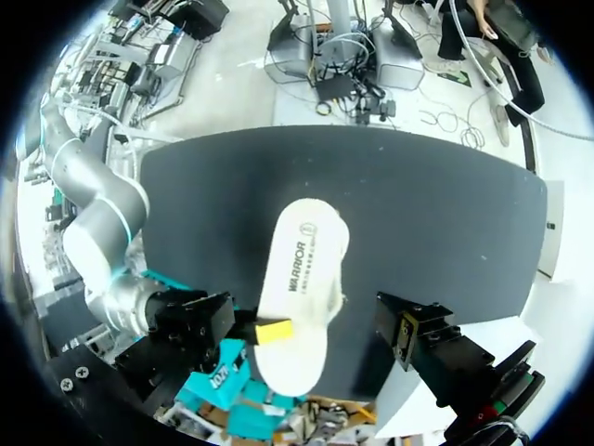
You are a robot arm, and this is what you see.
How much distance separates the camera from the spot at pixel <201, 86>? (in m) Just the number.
1.129
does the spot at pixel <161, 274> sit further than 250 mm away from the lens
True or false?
true
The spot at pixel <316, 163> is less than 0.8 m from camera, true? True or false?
true
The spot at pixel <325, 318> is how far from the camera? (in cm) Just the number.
18.7
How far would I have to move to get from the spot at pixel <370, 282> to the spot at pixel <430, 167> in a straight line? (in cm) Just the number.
23.3
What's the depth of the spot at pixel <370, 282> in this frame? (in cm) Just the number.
33.6
